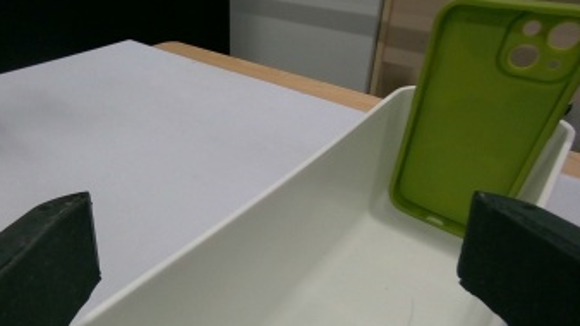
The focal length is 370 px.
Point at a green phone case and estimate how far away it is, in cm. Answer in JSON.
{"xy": [486, 114], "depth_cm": 22.2}
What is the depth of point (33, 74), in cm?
56.8
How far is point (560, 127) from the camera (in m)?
0.207
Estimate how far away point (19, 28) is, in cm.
103.7
